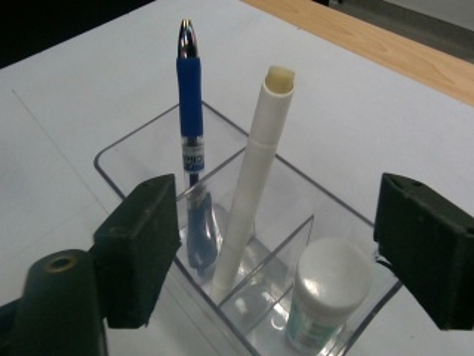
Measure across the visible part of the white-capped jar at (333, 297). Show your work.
Actual size ≈ 2.3 cm
Edge pixels: (294, 289), (362, 303)
Size in the image = √((362 − 294)² + (303 − 289)²) = 69 px
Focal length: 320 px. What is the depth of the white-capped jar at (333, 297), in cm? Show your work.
Distance from the camera = focal length × actual size ÷ size in the image = 320 × 2.3 ÷ 69 = 10.7 cm
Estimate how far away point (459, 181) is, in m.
0.248
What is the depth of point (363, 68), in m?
0.336
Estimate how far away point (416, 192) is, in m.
0.083
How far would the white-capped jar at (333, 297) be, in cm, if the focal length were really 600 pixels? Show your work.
Distance from the camera = focal length × actual size ÷ size in the image = 600 × 2.3 ÷ 69 = 20.0 cm
